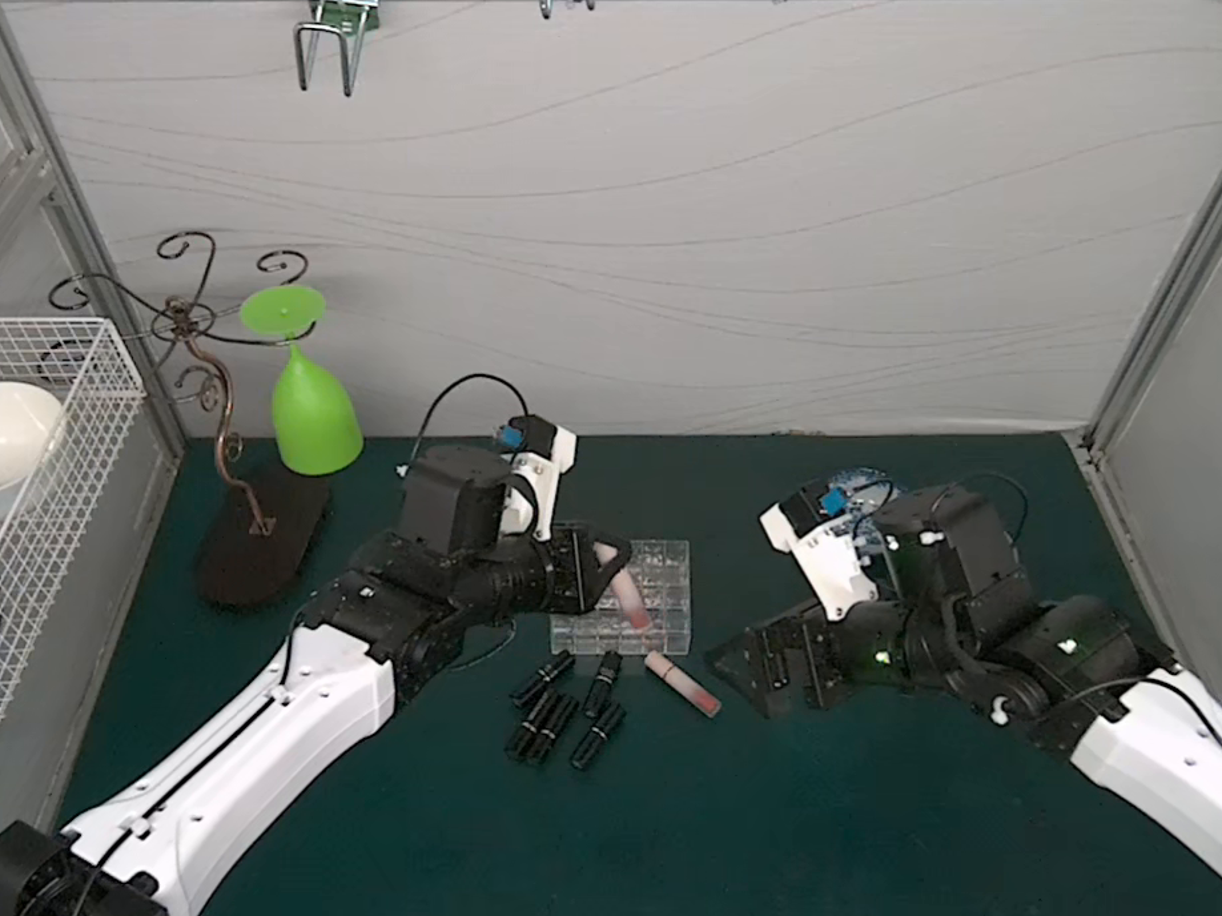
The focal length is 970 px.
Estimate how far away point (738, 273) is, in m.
1.11
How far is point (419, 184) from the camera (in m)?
1.00
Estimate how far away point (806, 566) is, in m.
0.67
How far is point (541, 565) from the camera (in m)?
0.70
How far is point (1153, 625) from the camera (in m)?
1.08
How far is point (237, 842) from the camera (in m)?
0.48
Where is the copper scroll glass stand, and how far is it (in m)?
(258, 547), 1.114 m
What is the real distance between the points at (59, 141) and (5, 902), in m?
0.80
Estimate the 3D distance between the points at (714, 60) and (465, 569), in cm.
56.5
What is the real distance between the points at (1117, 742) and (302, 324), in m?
0.71
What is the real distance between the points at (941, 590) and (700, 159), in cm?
59.2
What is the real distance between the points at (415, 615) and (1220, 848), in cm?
44.0
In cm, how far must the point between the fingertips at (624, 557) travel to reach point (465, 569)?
17.9
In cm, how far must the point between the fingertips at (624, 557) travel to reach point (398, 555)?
22.7
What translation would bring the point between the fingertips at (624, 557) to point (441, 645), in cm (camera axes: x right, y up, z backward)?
-11.8, -4.8, 19.4
